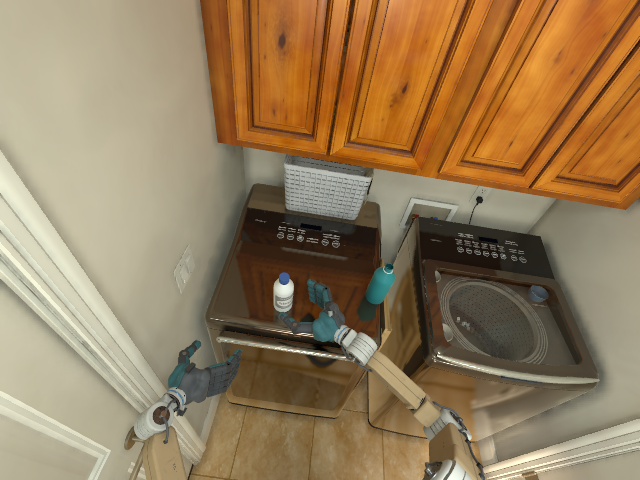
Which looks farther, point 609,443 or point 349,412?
point 349,412

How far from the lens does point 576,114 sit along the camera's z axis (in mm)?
971

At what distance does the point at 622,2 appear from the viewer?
2.545 feet

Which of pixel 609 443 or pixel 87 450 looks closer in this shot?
pixel 87 450

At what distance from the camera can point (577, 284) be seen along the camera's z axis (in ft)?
4.57

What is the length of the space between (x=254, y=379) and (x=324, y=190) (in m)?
0.92

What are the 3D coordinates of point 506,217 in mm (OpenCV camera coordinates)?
(1031, -124, 1713)

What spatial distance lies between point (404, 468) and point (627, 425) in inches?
43.81

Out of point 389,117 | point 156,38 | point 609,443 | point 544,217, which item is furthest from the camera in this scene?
point 544,217

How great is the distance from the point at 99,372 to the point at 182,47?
83.5 centimetres

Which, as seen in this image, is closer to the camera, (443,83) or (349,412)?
(443,83)

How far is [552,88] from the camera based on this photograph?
928 millimetres

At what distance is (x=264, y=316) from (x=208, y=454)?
1.10 meters

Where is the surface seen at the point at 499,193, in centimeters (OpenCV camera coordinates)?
(93.1, -24.1, 160.8)

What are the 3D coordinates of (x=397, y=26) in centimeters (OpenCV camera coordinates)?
(21.4, -59.1, 85.8)

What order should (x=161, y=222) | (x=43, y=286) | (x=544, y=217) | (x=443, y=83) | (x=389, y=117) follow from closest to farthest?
1. (x=43, y=286)
2. (x=161, y=222)
3. (x=443, y=83)
4. (x=389, y=117)
5. (x=544, y=217)

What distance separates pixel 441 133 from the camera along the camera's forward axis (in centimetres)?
108.0

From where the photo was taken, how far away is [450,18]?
0.83m

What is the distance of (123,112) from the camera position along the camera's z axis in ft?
2.08

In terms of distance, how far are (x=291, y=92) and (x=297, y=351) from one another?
0.90 metres

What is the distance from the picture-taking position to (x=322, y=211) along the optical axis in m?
1.47

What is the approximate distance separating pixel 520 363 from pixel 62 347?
1413mm

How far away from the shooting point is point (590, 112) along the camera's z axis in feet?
3.17
